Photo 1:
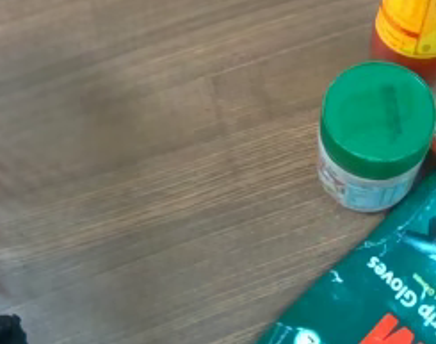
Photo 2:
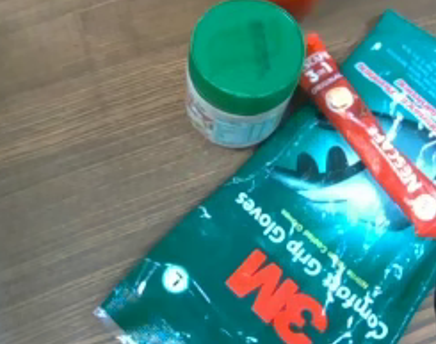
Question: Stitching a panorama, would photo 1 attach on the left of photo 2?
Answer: Yes

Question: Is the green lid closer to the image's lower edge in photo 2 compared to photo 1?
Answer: No

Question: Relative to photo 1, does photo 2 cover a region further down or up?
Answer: Down

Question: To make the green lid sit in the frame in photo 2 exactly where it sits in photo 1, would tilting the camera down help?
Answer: No

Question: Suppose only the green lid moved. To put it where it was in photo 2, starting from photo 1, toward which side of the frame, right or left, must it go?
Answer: Left

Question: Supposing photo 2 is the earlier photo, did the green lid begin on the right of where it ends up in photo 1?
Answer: No

